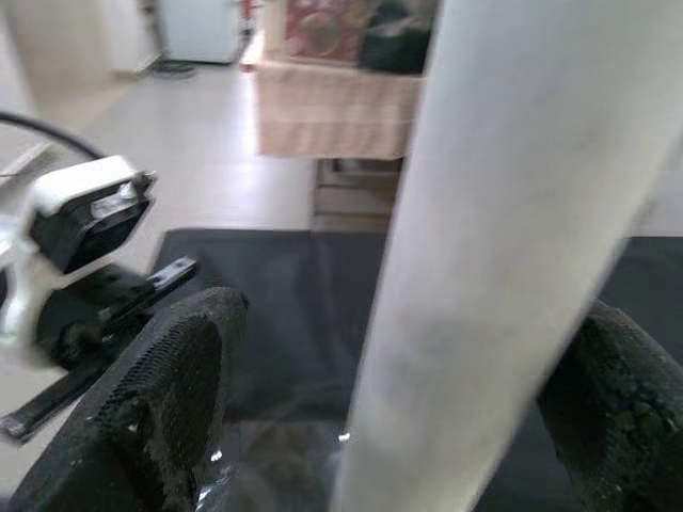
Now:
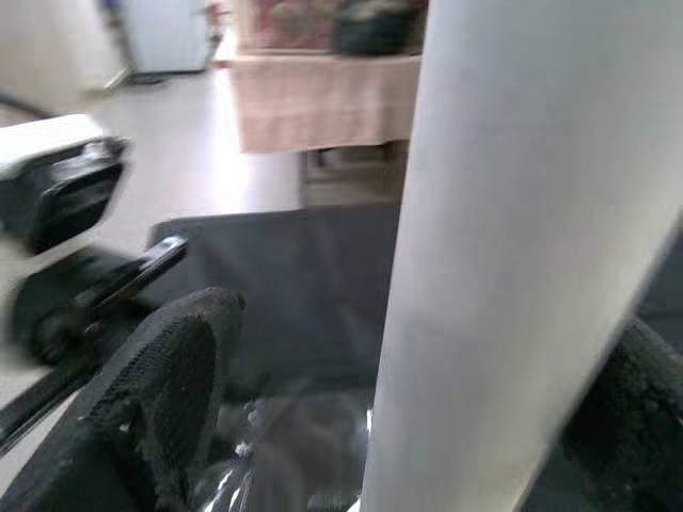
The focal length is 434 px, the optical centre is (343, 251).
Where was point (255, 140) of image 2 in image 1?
[274, 144]
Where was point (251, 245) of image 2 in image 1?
[254, 260]
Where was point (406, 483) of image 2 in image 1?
out of view
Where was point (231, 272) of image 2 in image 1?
[231, 285]
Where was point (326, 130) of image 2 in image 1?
[343, 142]
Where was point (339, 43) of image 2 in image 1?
[366, 57]
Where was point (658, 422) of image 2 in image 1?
on the gripper
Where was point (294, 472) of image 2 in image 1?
[267, 496]
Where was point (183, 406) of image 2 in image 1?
on the gripper
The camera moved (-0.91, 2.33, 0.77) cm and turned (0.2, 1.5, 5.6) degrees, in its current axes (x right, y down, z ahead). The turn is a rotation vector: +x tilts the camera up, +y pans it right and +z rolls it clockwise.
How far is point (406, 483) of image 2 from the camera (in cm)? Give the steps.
Match in image 1: out of view, so can't triangulate
Depth by eye ≈ 8.8 cm
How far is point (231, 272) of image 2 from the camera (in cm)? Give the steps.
Match in image 1: (231, 285)
Lens distortion: small
Corrected for the turn = (231, 285) rotated by (-0.2, -1.5, -5.6) degrees = (223, 298)
Disparity in y = 298 − 272 = 26 px
Pixels from centre = 298 − 251 = 47 px
Depth = (focal length × move down − pixels from centre × move ahead) ÷ disparity = (434 × 2.33 − 47 × 0.77) ÷ 26 = (1011.22 − 36.19) ÷ 26 = 975.03 ÷ 26 = 37.5 cm
